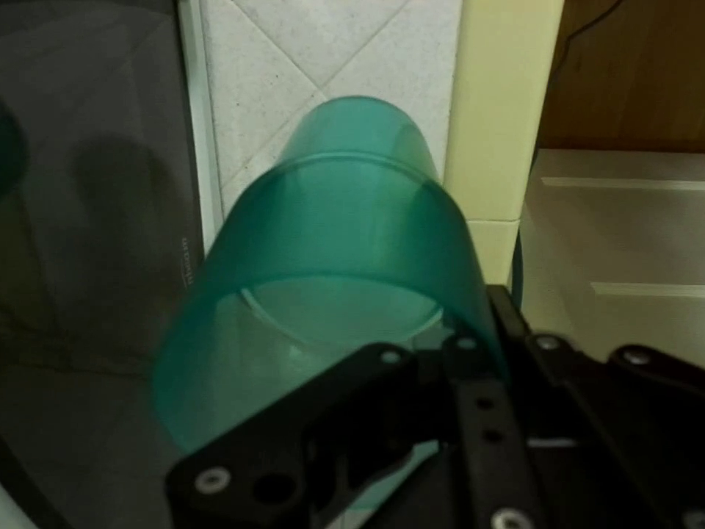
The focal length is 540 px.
Input: what's the real distance the point at (230, 29) to the point at (587, 192)
(in millimetres)
Output: About 920 millimeters.
Input: How far does the point at (147, 183) lie from the point of view of this shot? (in millimetres)
Output: About 267 millimeters.
Input: The point at (670, 65) closer than 2000 millimeters to the lens? (yes/no)
Output: Yes.
Input: Depth reading at the point at (230, 29)? (in millimetres)
Output: About 298 millimeters.
Input: Tell me the distance from the camera to the point at (587, 192). (in millimetres)
Output: About 1049 millimeters.
